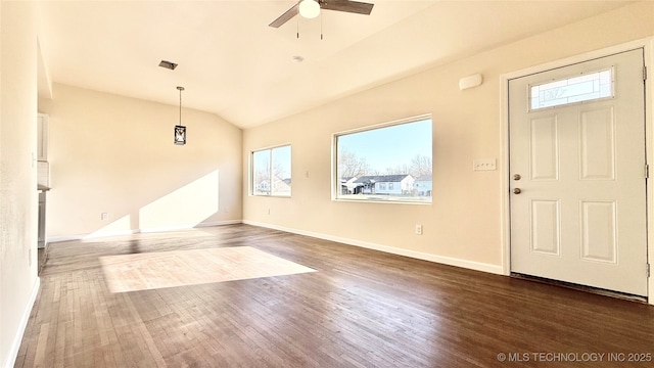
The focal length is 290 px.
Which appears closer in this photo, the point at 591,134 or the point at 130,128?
the point at 591,134

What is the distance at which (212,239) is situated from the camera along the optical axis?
17.8ft

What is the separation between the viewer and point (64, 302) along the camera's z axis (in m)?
2.48

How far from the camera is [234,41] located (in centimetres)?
386

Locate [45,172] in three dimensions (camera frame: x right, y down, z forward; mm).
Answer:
(-4796, -200, 4891)

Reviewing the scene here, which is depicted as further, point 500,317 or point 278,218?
point 278,218

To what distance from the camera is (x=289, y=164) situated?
6.43 metres

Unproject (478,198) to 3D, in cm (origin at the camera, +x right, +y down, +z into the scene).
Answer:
(179, 17, 338)

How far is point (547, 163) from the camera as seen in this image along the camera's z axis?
9.57 feet

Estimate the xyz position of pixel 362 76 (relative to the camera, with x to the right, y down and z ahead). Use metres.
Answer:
(0.53, -1.63, 4.34)

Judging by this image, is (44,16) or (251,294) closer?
(251,294)

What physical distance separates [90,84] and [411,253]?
6.50 meters

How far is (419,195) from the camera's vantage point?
4.07 metres

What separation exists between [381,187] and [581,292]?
263 centimetres

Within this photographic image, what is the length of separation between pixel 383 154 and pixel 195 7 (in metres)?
3.13

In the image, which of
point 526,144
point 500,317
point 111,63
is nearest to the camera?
point 500,317

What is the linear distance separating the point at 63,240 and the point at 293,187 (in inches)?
173

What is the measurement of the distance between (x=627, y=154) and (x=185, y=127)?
22.8 ft

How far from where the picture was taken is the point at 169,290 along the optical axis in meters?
2.76

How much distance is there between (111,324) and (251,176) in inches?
232

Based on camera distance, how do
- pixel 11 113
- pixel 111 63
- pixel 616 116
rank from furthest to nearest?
1. pixel 111 63
2. pixel 616 116
3. pixel 11 113

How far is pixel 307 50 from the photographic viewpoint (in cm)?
404

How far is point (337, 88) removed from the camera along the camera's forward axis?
4832 mm
